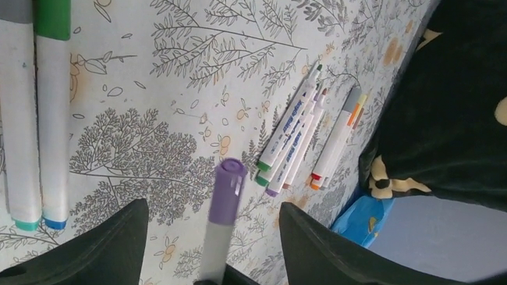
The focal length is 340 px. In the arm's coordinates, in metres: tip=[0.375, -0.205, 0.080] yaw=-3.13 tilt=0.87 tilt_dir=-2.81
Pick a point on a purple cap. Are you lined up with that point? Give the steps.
Purple cap: pixel (231, 170)
Going straight down, the gripper lands at: (215, 205)
Error right in the image ≈ 0.004 m
Error up in the image ≈ 0.020 m
Image right, in the arm's axes = (cos(yaw), sin(yaw)) = (cos(-3.13), sin(-3.13)) = (-1.000, -0.012)
Image up, in the arm's axes = (-sin(yaw), cos(yaw)) = (0.012, -1.000)
Move = error right · image right + error up · image up = 0.004 · (-1.000, -0.012) + 0.020 · (0.012, -1.000) = (-0.004, -0.020) m
Target = tip + move = (0.375, -0.205) + (-0.004, -0.020) = (0.371, -0.225) m
Length of the move = √((-0.004)² + (-0.020)²) = 0.02040 m
Lined up (within 0.02 m)? 0.02040 ≥ 0.02, so no
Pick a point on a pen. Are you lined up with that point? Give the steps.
Pen: pixel (19, 151)
Going straight down, the gripper lands at: (215, 205)
Error right in the image ≈ -0.050 m
Error up in the image ≈ 0.026 m
Image right, in the arm's axes = (cos(yaw), sin(yaw)) = (cos(-3.13), sin(-3.13)) = (-1.000, -0.012)
Image up, in the arm's axes = (-sin(yaw), cos(yaw)) = (0.012, -1.000)
Move = error right · image right + error up · image up = -0.050 · (-1.000, -0.012) + 0.026 · (0.012, -1.000) = (0.050, -0.025) m
Target = tip + move = (0.375, -0.205) + (0.050, -0.025) = (0.425, -0.230) m
Length of the move = √(0.050² + (-0.025)²) = 0.056 m
Lined up (within 0.02 m)? 0.056 ≥ 0.02, so no
